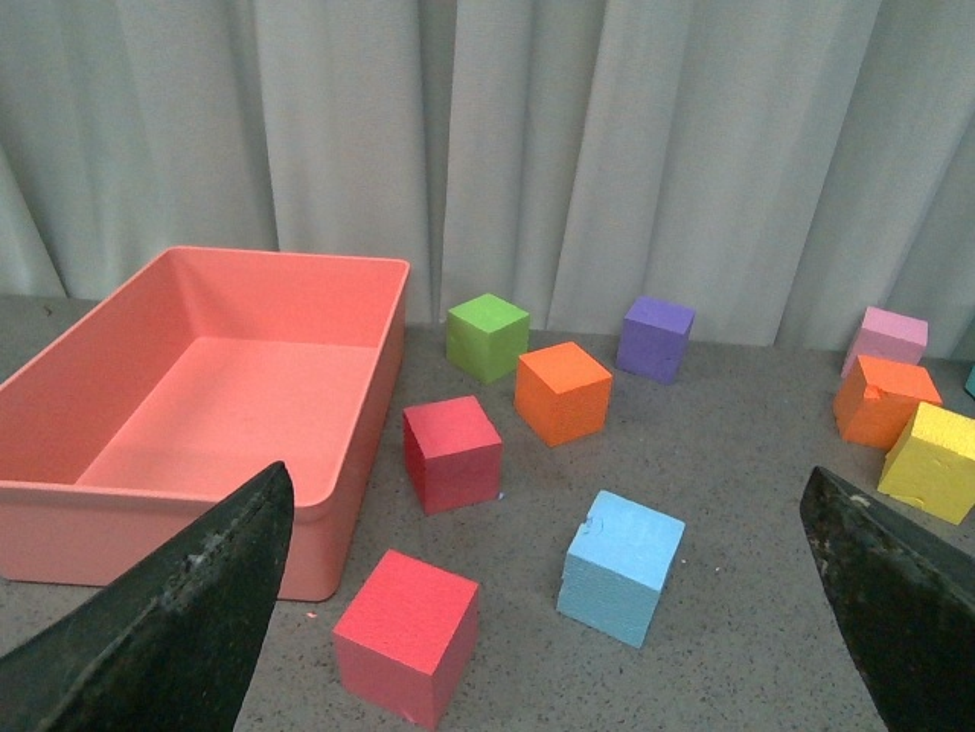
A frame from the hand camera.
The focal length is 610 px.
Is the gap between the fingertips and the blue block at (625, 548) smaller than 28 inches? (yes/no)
Yes.
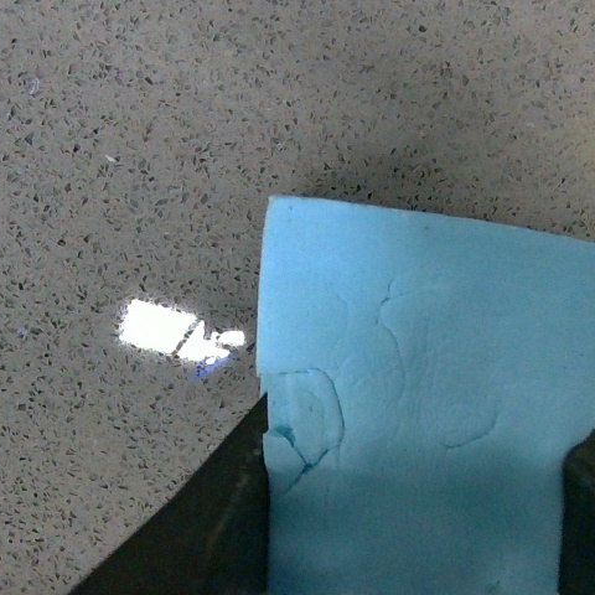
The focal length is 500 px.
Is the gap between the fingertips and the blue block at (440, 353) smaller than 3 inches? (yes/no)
Yes.
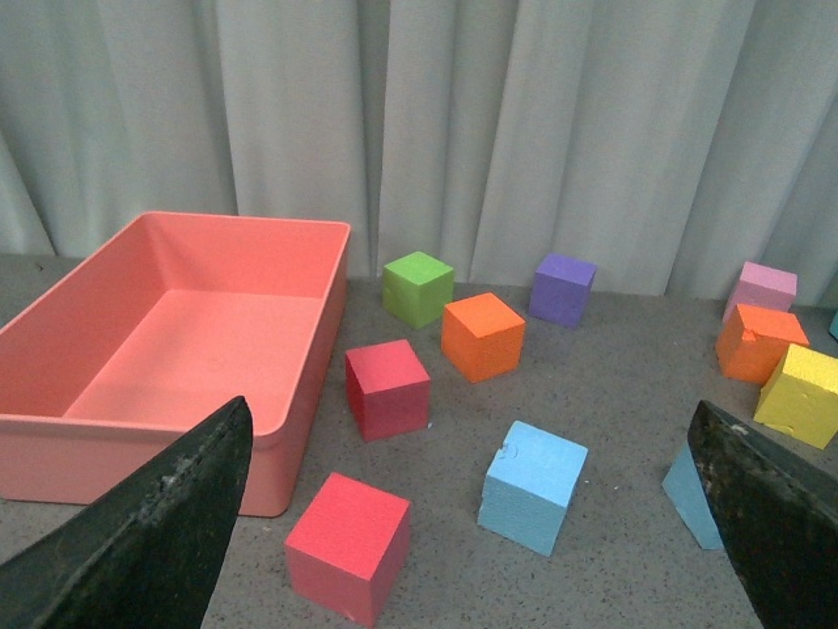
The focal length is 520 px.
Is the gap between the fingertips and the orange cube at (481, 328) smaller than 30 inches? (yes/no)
Yes.
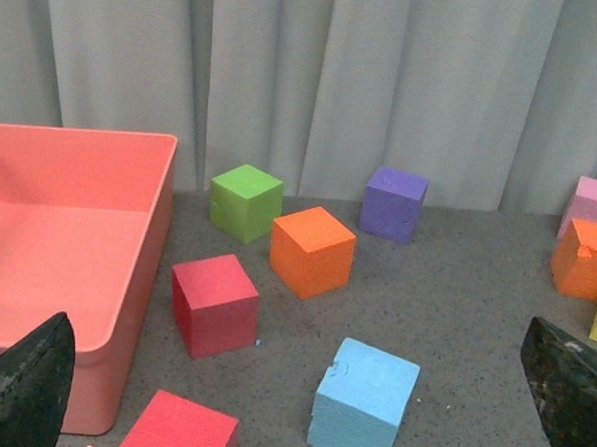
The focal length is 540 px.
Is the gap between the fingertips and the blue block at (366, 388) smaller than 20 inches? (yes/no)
Yes.
